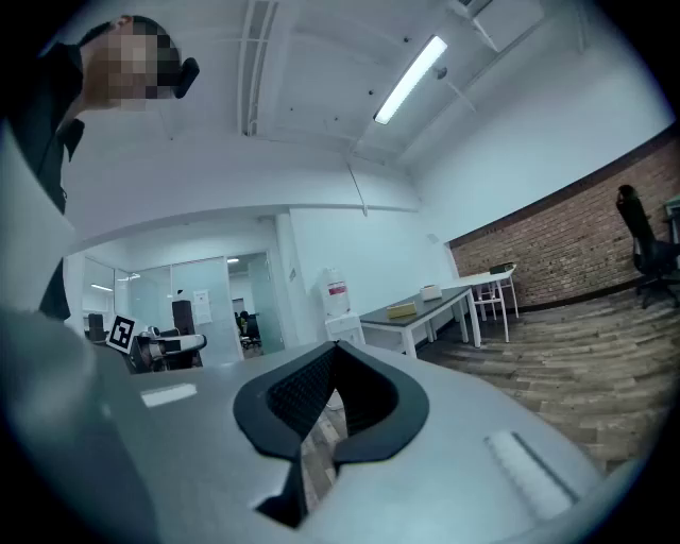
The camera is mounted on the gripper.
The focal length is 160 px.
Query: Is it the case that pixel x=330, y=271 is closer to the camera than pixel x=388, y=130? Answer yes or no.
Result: Yes.
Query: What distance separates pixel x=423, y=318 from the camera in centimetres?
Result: About 107 centimetres.
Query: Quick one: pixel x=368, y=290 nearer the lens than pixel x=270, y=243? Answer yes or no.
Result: Yes.
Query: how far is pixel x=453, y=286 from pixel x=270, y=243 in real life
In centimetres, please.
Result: About 349 centimetres.
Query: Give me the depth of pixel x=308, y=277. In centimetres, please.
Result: About 161 centimetres.
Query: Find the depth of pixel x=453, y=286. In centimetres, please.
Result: About 176 centimetres.
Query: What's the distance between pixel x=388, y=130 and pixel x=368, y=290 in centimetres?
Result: About 245 centimetres.
